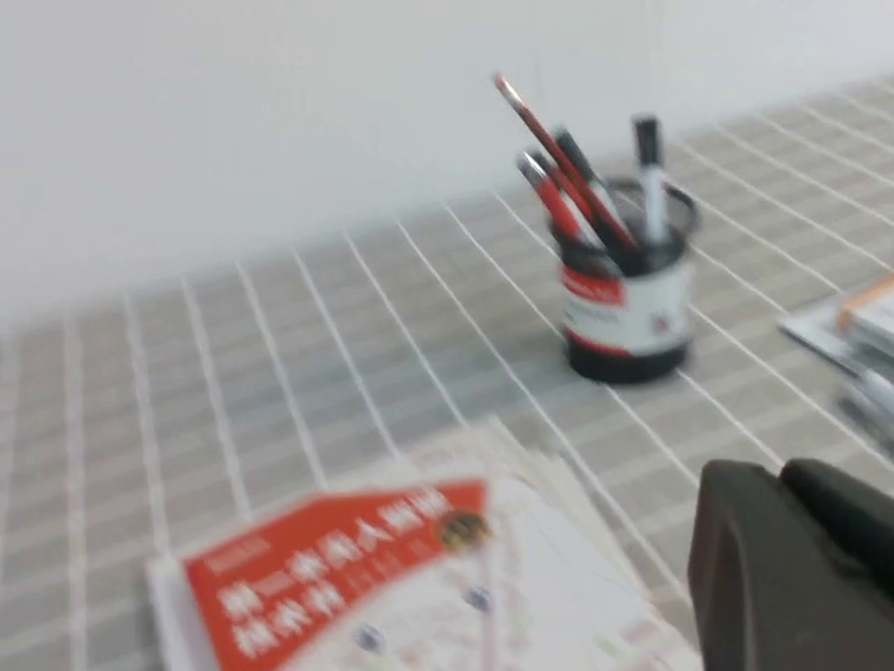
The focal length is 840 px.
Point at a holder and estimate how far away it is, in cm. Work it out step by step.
Position in the image: (626, 315)
Endpoints: (566, 295), (690, 280)
Size in pixels = √((690 − 566)² + (295 − 280)²) = 125 px
Actual size ≈ 7.5 cm
Depth = focal length × actual size / size in pixels = 840 × 7.5 / 125 = 50.4 cm
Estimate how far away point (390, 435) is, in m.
0.524
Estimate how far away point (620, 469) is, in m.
0.473
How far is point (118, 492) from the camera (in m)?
0.519
